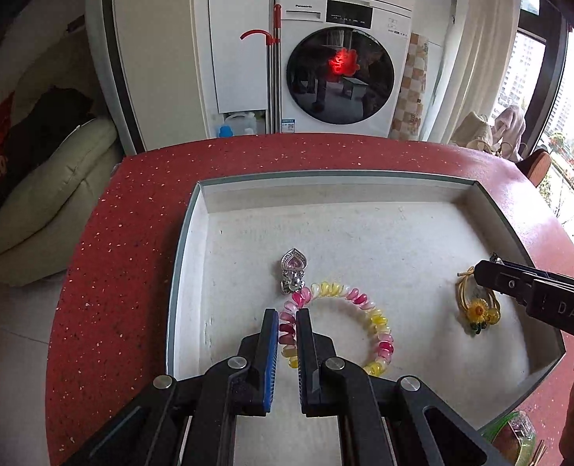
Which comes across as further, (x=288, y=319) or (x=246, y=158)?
(x=246, y=158)

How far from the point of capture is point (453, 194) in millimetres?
207

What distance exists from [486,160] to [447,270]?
33.1 cm

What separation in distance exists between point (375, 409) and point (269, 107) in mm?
983

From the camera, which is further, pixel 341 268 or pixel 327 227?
pixel 327 227

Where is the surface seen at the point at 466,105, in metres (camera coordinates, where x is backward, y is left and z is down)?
(-0.749, -0.798, -0.600)

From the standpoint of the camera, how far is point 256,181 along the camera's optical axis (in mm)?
189

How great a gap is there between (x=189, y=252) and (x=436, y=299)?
17.9 centimetres

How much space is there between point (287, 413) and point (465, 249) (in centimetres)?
20.3

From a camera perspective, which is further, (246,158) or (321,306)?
(246,158)

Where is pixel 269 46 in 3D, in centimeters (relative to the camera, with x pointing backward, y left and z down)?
(-62.7, 5.8, -62.5)

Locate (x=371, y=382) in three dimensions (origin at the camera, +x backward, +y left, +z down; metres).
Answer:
(-0.065, -0.028, 0.048)

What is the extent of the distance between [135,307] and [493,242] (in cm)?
33.1

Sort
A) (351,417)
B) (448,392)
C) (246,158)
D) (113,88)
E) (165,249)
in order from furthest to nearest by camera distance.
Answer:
1. (113,88)
2. (246,158)
3. (165,249)
4. (448,392)
5. (351,417)

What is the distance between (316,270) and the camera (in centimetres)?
16.7

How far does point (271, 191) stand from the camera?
19.7 centimetres

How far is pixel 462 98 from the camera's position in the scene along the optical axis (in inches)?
29.70

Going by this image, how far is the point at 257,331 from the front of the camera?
5.42 inches

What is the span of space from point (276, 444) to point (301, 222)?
0.161 m

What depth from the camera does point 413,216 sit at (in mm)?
206

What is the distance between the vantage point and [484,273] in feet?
0.434

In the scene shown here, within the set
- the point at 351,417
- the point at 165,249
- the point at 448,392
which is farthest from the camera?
the point at 165,249

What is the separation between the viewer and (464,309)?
0.140 m
